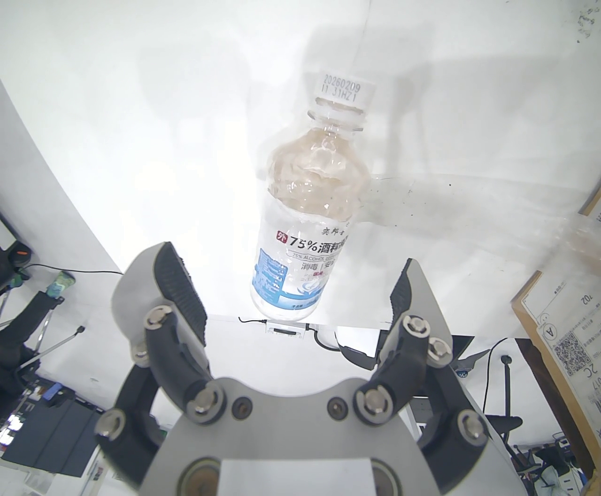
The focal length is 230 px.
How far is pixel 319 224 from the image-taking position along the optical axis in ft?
0.431

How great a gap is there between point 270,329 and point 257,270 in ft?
4.582

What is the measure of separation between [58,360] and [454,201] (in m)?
4.151

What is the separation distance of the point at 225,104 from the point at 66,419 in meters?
5.233

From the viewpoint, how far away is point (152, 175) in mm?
190

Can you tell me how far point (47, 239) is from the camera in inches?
48.62

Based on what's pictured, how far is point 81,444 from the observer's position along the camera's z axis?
3.009m

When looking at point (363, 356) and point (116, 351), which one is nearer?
point (363, 356)

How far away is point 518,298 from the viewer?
0.225 meters

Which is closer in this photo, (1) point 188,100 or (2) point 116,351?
(1) point 188,100

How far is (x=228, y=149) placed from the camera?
168 mm

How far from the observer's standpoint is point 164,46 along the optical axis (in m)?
0.129

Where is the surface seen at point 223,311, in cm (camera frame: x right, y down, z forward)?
(-9.9, 8.9, 32.0)

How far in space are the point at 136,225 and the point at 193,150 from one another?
11.8 centimetres

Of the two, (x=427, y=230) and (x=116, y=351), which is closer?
(x=427, y=230)

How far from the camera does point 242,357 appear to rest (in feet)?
5.918

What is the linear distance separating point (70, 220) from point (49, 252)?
446 millimetres

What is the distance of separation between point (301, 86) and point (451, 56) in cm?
8.6

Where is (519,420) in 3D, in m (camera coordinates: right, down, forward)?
(1.337, 1.005, 1.158)

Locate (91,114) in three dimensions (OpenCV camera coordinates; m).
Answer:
(-0.155, -0.104, 0.161)

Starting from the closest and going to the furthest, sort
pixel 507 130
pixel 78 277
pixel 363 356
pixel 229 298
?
pixel 507 130
pixel 229 298
pixel 363 356
pixel 78 277

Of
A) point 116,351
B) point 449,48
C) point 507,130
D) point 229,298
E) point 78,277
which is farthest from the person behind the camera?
point 116,351

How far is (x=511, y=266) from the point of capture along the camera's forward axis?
20.5 centimetres
